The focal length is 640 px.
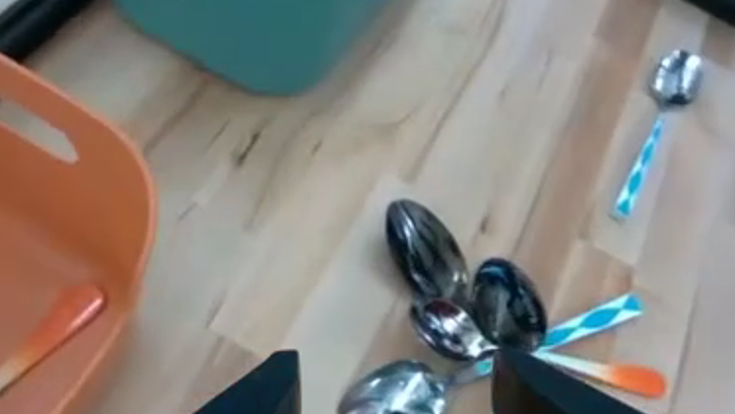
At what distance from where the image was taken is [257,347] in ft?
1.10

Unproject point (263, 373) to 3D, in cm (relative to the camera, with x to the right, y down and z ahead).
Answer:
(-1.6, 2.5, 9.3)

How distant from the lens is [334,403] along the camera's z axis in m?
0.33

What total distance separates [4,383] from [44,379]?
0.02 m

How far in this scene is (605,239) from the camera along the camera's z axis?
1.411ft

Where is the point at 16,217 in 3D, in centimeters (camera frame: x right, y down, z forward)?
(-18.5, 0.6, 32.8)

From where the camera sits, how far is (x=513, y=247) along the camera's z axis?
40.9 cm

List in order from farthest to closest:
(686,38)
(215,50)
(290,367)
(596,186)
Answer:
(686,38) > (596,186) > (215,50) > (290,367)

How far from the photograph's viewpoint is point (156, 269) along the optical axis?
344 millimetres

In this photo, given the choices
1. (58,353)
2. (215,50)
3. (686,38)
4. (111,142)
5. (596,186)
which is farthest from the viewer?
(686,38)

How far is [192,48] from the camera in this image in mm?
402

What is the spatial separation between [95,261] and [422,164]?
0.21 m

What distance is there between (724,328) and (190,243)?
34.1 cm

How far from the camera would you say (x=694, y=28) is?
57.1cm

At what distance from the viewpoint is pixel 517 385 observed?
0.301 feet

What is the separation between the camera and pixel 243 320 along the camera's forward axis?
341 millimetres

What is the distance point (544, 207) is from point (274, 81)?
0.637 feet

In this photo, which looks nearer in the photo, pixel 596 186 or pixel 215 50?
pixel 215 50

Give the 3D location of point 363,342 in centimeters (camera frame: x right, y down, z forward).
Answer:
(-0.3, 7.6, 35.2)

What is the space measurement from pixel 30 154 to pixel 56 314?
0.08 meters

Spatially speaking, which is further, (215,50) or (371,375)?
(215,50)

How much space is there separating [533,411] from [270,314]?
0.27 meters

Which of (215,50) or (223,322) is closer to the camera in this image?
(223,322)
